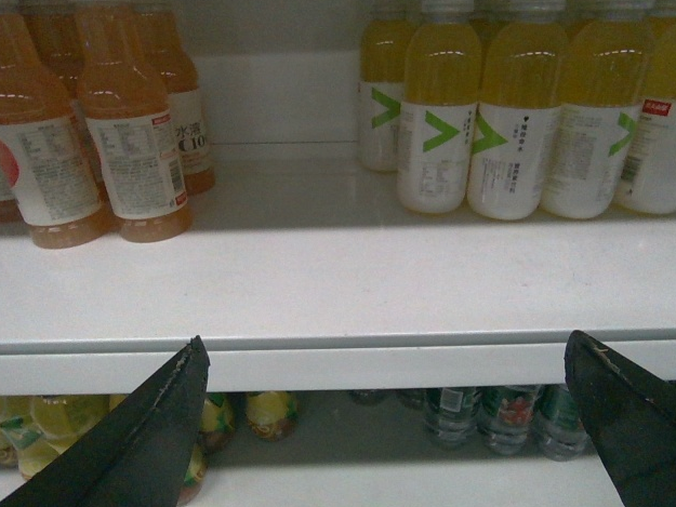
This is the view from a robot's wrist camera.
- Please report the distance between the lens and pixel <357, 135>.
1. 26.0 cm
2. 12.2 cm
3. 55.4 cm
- 3
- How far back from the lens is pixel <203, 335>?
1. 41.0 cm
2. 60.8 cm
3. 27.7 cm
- 3
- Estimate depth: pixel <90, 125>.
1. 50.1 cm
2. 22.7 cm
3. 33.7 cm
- 3
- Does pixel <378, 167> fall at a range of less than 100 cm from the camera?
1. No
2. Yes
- 2
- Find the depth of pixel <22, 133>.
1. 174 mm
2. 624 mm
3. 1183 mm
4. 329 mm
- 4
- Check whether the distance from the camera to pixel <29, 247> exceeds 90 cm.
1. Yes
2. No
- 2
